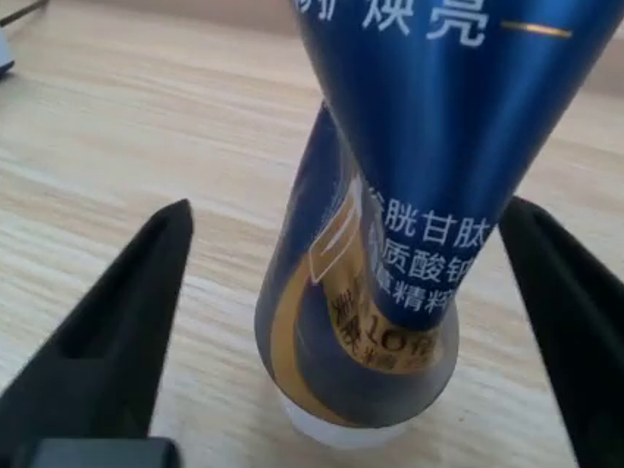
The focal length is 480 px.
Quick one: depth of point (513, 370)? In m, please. Somewhere near 0.167m.
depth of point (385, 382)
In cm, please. Looks like 9.8cm.
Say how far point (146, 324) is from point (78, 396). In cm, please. Roughly 2.1cm in a straight line.
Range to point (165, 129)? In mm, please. Estimated at 276mm.
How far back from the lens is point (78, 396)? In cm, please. The depth is 6.9cm.
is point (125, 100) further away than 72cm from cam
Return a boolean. False
